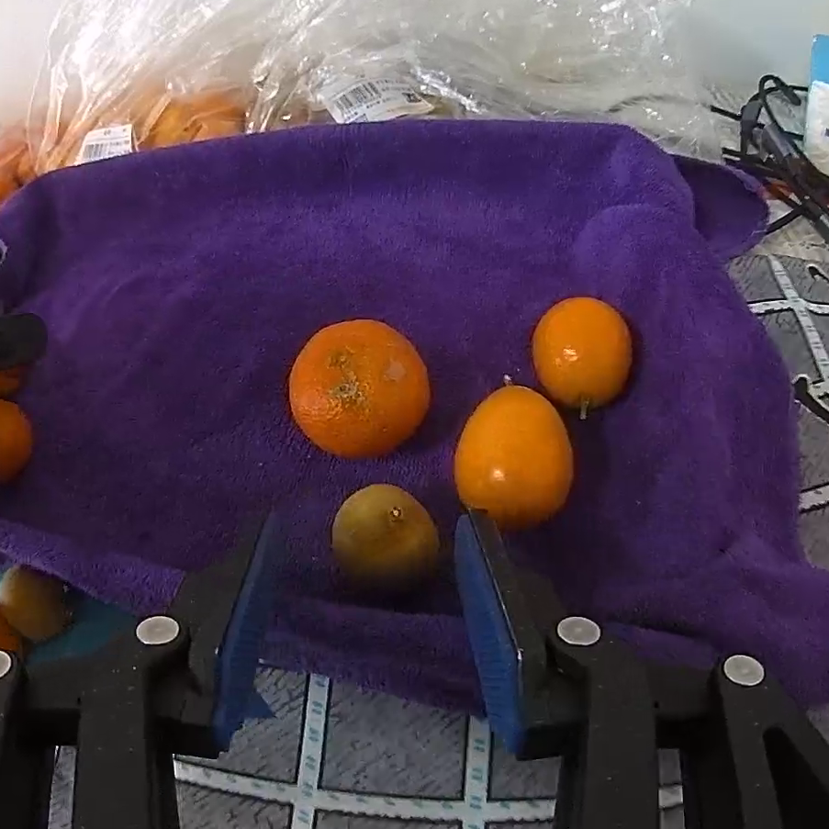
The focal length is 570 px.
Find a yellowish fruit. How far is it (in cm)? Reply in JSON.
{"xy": [33, 600], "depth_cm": 14.3}
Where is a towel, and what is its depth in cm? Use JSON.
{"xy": [356, 233], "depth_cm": 24.0}
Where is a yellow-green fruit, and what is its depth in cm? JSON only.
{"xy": [386, 536], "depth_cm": 12.3}
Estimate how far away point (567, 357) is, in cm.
15.3
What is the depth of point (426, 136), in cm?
23.1
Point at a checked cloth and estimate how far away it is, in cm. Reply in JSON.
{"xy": [356, 812], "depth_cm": 11.1}
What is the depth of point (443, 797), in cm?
11.0
